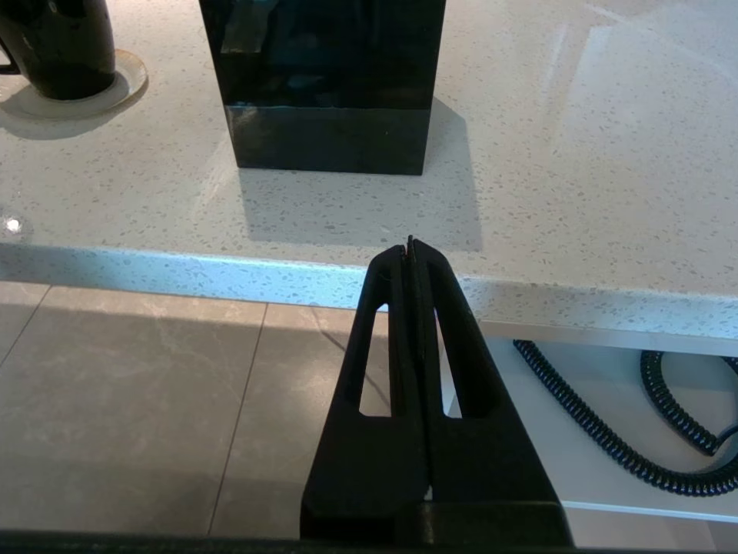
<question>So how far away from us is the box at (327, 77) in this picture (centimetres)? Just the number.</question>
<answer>27.6</answer>
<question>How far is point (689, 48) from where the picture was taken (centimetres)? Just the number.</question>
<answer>48.1</answer>
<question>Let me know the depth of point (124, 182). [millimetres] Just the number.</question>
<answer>340</answer>
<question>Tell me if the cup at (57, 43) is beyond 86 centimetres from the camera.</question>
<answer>no</answer>
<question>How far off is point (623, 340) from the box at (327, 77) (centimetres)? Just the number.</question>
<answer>24.2</answer>
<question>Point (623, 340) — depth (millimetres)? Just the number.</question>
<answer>314</answer>
